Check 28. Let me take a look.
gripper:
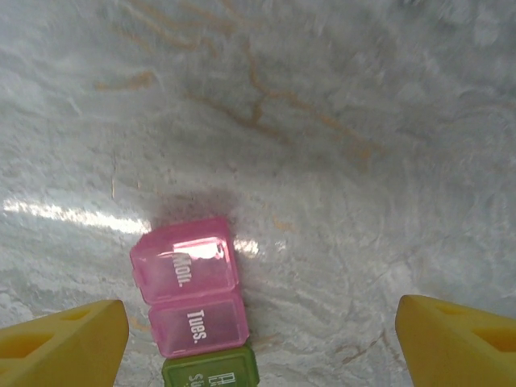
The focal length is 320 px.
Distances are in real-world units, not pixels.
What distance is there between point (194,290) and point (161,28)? 0.104 meters
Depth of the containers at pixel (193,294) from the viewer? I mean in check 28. 0.130 meters
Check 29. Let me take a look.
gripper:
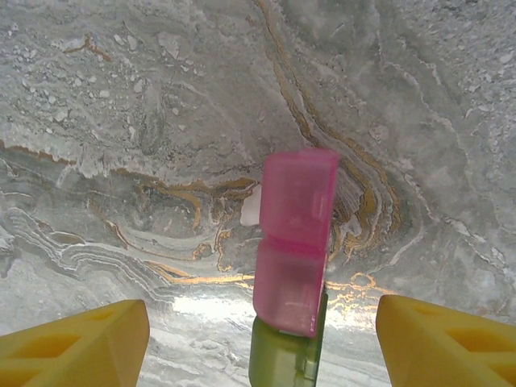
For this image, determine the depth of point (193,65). 0.124 meters
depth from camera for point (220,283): 0.140 meters
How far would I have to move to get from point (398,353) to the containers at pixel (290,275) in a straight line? 0.038 meters
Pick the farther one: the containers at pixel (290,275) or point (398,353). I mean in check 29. the containers at pixel (290,275)
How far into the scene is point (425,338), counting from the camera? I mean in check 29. 0.068 meters
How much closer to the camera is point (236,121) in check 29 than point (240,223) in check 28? 0.020 meters
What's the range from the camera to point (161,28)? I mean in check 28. 0.119 meters
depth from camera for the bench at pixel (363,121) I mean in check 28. 0.137 meters
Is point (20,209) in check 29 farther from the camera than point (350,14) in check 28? yes
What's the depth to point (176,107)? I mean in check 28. 0.128 meters
